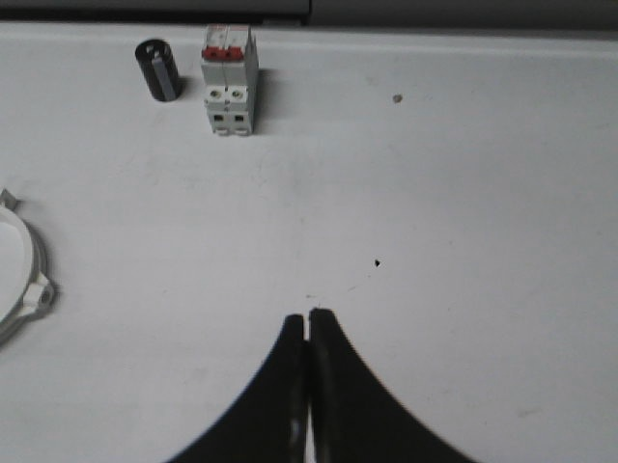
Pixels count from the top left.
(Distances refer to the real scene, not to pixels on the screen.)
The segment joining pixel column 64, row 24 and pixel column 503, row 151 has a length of 44.6 centimetres.
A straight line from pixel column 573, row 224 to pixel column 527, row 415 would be 15.7 centimetres long.
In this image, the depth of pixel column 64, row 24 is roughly 48.8 centimetres.
